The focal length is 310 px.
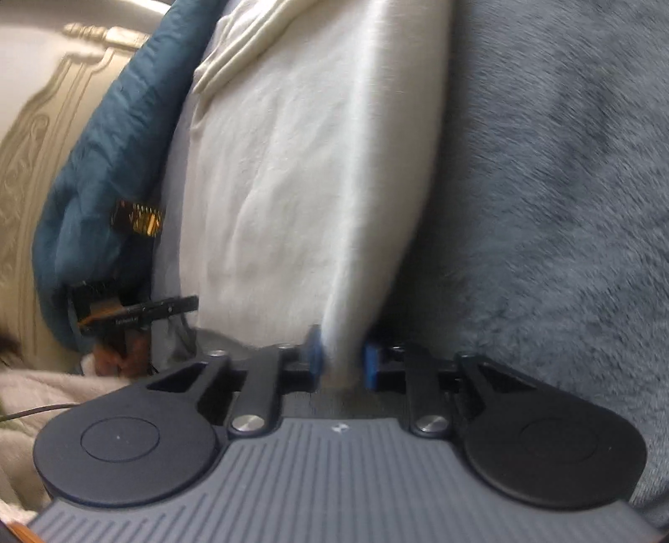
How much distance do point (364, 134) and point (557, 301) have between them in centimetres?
9.1

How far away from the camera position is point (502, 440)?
0.050 metres

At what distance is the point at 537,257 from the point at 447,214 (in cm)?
4.4

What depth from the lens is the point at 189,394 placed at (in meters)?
0.066

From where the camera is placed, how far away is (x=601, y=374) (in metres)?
0.073

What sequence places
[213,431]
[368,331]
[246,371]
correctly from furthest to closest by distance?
[368,331] → [246,371] → [213,431]

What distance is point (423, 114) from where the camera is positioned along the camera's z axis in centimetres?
10.5

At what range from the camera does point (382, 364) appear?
0.317 ft

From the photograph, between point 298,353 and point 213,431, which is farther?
point 298,353

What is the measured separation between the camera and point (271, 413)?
0.064 metres

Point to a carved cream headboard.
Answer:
(37, 146)

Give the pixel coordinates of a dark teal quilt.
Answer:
[104,158]

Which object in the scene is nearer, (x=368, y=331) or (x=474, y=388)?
(x=474, y=388)

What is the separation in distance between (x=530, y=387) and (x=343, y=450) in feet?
0.172

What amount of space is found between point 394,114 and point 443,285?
73 millimetres

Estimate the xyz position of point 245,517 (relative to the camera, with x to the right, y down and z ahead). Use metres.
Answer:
(-0.015, 0.037, 0.037)

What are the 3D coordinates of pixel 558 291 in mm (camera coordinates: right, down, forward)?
(75, 4, 88)

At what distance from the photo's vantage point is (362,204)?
10.8cm

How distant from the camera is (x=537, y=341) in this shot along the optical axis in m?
0.094
